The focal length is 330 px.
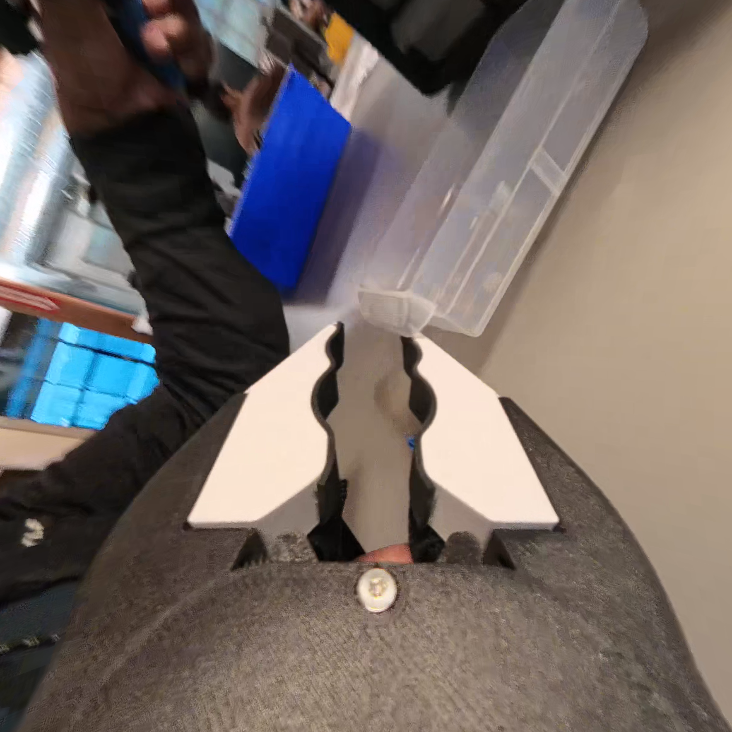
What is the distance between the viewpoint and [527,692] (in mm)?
41

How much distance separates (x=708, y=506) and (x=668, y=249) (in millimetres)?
76

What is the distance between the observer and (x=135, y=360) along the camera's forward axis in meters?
4.963

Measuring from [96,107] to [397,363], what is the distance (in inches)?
11.24

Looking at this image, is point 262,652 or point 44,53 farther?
point 44,53

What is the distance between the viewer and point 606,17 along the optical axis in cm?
11.4

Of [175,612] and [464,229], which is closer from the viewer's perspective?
[175,612]

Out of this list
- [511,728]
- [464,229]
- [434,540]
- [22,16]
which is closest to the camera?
[511,728]

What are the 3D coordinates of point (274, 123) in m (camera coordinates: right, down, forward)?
(-0.117, -0.318, 0.436)

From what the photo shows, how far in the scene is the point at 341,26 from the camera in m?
2.079

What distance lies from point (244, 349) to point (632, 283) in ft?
0.970

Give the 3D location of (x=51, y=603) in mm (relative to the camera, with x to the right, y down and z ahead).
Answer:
(-191, 144, 214)

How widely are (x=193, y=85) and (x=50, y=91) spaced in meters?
5.300

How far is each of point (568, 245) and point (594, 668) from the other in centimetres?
13.7

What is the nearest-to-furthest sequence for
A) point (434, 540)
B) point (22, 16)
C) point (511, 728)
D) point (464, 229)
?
point (511, 728) → point (464, 229) → point (434, 540) → point (22, 16)

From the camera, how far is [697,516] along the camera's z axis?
0.264ft

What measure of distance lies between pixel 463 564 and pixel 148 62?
0.363 metres

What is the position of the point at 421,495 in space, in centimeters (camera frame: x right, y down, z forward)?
(1.3, 2.9, 7.4)

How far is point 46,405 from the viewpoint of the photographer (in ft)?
14.417

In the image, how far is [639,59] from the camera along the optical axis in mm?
128

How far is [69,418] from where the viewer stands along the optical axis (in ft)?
14.731

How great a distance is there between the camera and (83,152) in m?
0.264
